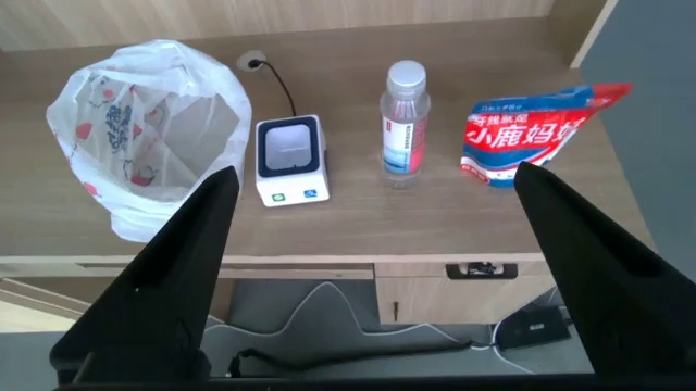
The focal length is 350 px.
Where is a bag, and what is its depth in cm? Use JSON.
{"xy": [148, 114], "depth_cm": 60.6}
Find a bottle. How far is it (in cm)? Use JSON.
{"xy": [405, 102], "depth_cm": 36.8}
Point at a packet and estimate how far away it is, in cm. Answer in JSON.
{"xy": [520, 126], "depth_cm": 42.0}
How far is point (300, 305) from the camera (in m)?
1.153
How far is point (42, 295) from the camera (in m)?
0.865
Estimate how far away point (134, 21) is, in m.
0.685
